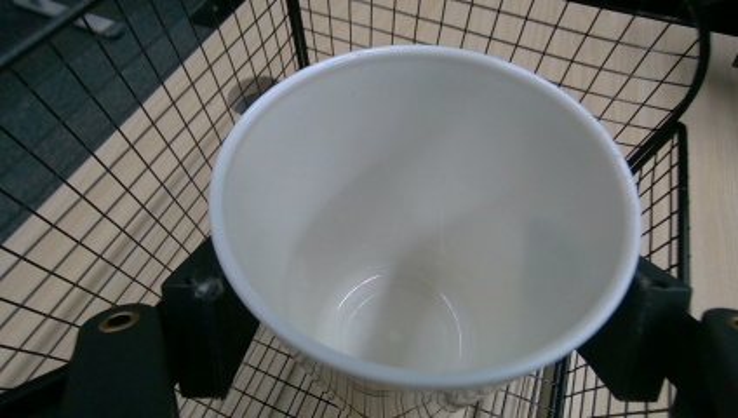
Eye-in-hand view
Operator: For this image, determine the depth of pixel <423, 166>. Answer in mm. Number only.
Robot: 94
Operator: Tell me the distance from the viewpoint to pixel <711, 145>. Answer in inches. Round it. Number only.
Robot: 12
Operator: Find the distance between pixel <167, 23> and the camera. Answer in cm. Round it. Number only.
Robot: 149
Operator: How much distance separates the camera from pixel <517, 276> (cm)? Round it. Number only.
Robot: 9
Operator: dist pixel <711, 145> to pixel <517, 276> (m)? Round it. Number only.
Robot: 0.33
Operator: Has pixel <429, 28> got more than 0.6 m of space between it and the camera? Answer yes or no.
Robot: No.
